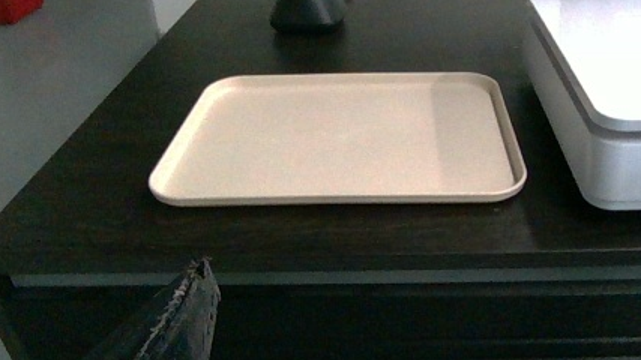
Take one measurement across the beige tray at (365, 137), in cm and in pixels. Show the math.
Real size ≈ 29.9 cm
Edge pixels: (172, 140), (513, 136)
Apparent size = sqrt((513 - 172)^2 + (140 - 136)^2) = 341 px
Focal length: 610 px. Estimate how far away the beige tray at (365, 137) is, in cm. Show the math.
Depth = focal length * real size / apparent size = 610 * 29.9 / 341 = 53.5 cm
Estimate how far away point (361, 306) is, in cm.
43.7
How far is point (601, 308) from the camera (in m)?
0.43
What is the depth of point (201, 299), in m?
0.10
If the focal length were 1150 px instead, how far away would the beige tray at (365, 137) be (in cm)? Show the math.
Depth = focal length * real size / apparent size = 1150 * 29.9 / 341 = 100.8 cm
